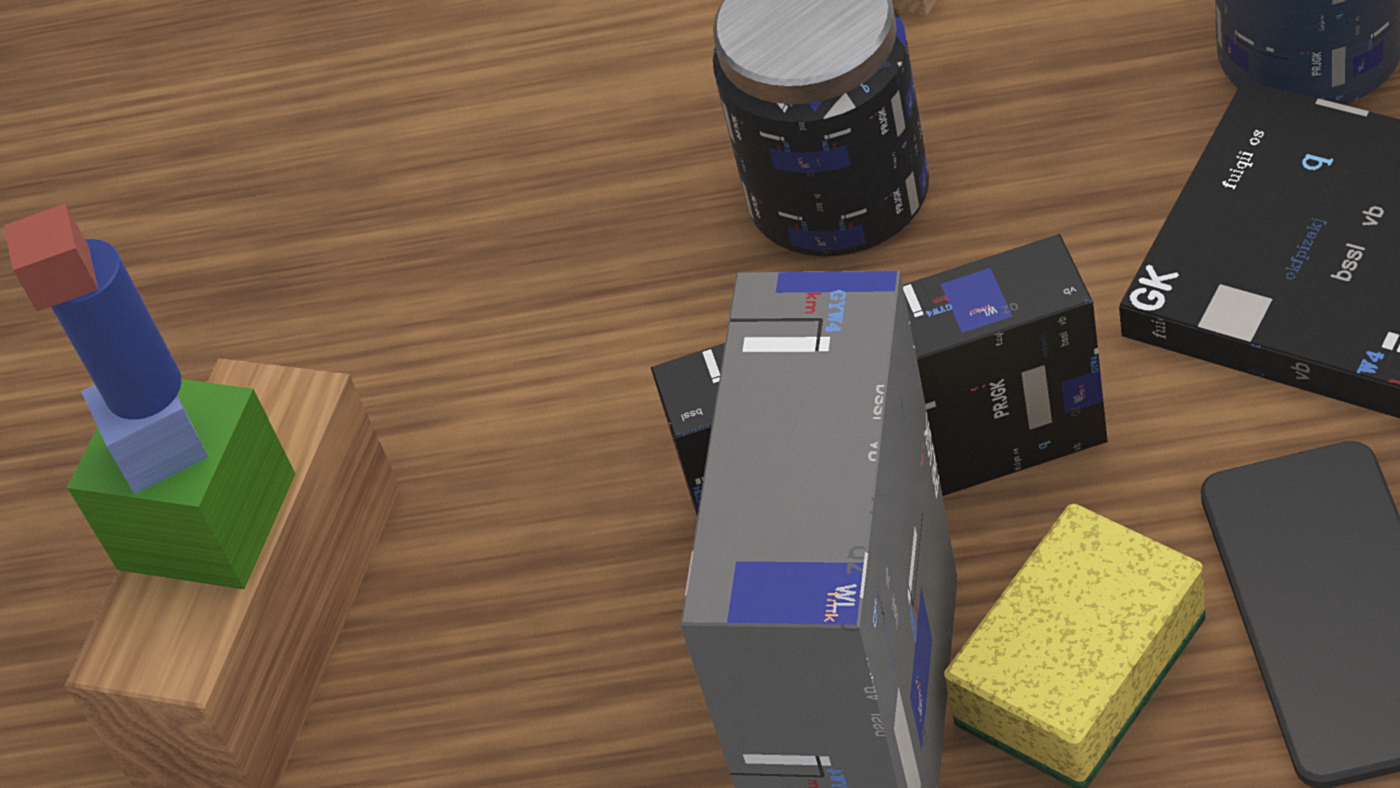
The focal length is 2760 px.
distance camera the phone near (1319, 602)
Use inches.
41.6 inches

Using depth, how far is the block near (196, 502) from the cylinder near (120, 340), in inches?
3.0 inches

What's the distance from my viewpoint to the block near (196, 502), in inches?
40.1 inches

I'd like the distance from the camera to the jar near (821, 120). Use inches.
45.0 inches

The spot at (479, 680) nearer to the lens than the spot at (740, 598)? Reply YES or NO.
NO

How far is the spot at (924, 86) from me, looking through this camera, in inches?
50.0 inches

